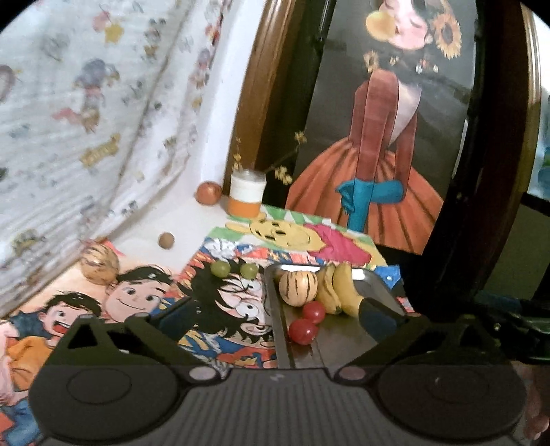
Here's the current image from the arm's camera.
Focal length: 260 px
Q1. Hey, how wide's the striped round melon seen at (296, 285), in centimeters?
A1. 4.8

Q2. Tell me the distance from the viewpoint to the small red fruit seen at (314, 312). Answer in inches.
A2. 11.7

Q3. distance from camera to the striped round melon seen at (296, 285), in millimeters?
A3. 311

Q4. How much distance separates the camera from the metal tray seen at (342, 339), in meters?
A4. 0.285

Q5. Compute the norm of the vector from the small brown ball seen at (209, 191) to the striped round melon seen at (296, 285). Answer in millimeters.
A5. 388

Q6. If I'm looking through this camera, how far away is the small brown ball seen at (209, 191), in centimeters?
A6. 60.2

